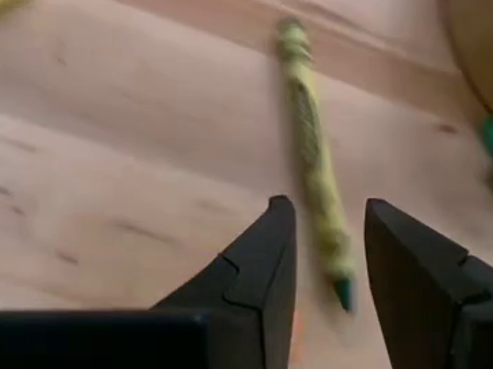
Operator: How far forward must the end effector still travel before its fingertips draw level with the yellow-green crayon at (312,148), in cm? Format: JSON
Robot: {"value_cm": 3.8}
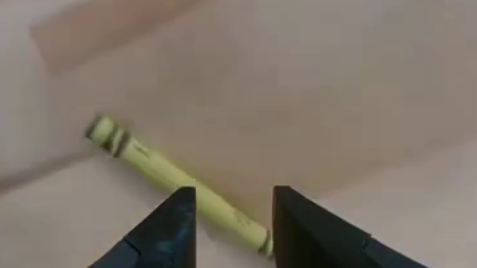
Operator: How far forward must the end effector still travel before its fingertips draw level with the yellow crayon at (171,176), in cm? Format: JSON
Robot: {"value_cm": 2.4}
